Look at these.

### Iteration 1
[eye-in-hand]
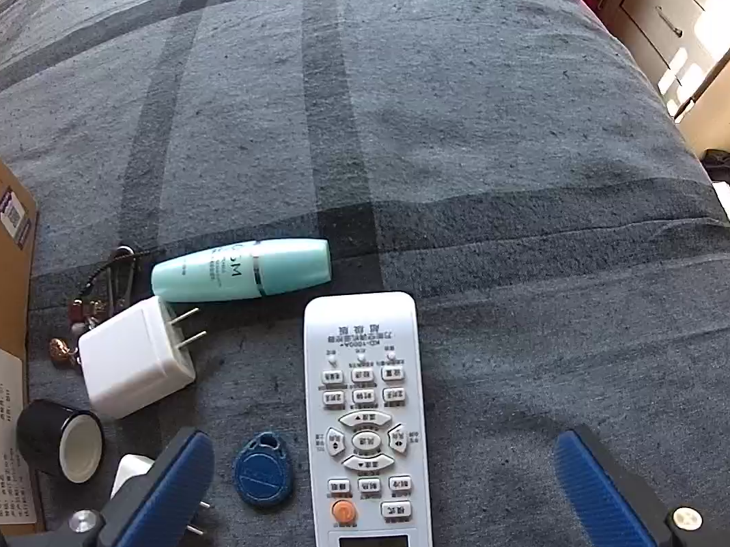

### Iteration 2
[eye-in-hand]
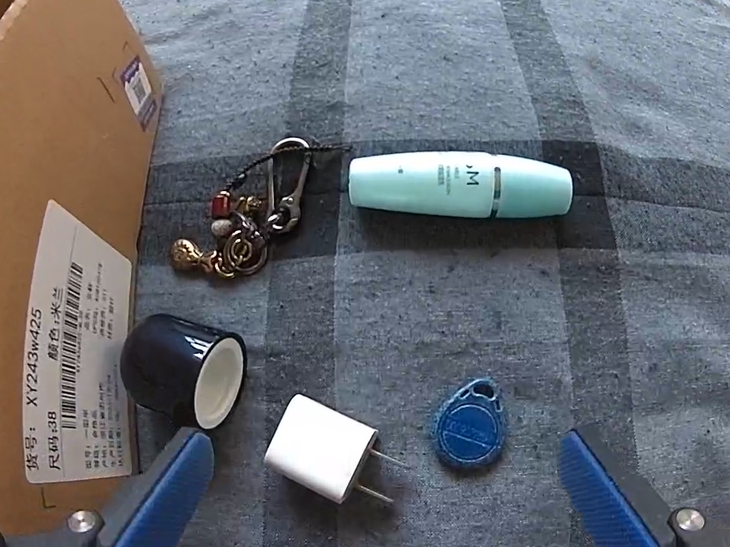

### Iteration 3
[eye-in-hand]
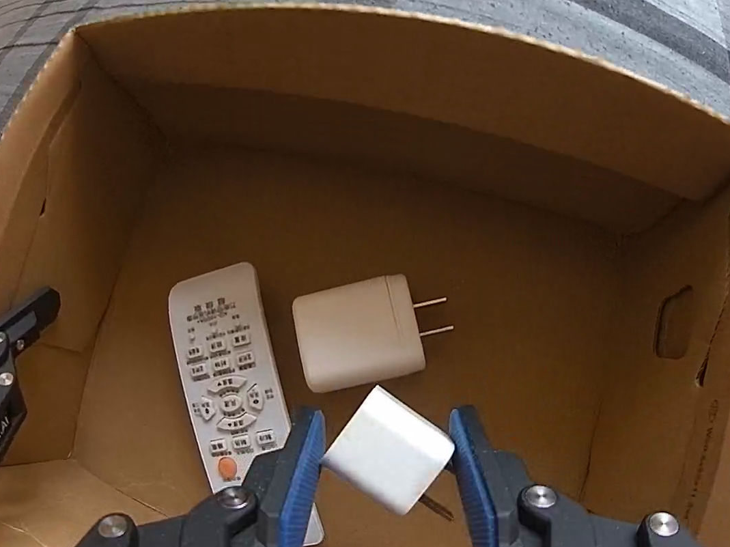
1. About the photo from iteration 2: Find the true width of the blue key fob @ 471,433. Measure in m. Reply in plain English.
Something like 0.026m.
